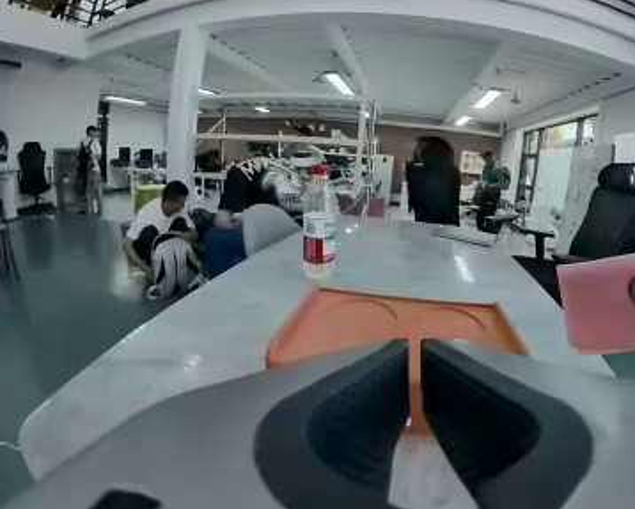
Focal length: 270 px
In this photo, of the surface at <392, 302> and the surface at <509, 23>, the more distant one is the surface at <509, 23>.
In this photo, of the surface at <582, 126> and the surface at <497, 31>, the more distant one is the surface at <582, 126>.
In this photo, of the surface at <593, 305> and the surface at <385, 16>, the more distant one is the surface at <385, 16>.
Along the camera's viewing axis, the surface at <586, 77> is 187 cm out.
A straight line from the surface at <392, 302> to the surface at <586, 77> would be 443 cm long.
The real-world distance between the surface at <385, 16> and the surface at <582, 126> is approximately 369 cm.
